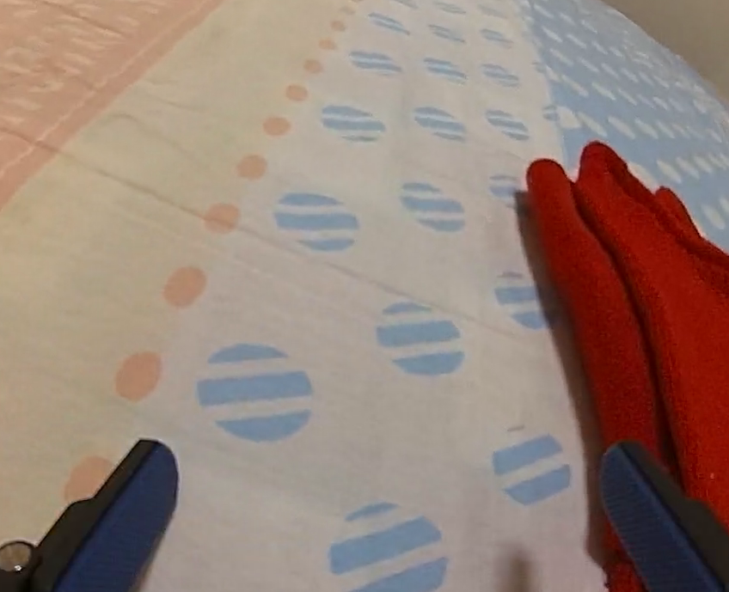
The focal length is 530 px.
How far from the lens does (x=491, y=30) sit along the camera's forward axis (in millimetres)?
410

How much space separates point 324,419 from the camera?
0.132 metres

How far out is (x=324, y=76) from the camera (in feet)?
0.800

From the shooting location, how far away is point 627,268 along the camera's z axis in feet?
0.608

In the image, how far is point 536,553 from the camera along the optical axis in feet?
0.426

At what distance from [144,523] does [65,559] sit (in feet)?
0.082

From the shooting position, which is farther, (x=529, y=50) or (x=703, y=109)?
(x=703, y=109)

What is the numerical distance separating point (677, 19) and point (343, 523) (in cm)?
221.7

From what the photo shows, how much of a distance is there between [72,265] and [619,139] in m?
0.389

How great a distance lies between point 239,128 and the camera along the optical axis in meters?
0.193

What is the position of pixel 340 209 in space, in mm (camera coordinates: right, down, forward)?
(-9, -31, 186)

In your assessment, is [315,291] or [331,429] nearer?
[331,429]

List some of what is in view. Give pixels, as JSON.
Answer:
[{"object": "red knitted garment", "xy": [727, 398]}]

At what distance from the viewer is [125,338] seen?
0.123 metres

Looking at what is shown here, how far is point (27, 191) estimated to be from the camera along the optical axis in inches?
5.32

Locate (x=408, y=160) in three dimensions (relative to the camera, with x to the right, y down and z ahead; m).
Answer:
(0.019, -0.059, 0.224)

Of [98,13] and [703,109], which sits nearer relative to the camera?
[98,13]

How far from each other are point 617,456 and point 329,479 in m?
0.067
